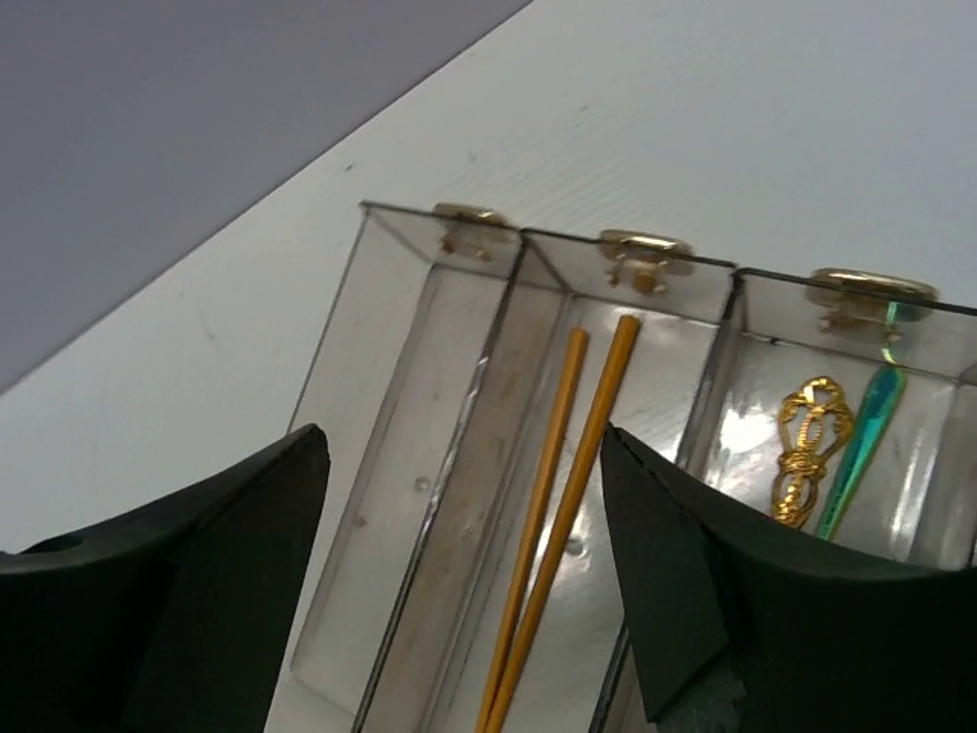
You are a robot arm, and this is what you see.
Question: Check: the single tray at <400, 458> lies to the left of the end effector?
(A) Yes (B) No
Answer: A

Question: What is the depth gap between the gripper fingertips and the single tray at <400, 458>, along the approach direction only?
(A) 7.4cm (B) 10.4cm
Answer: A

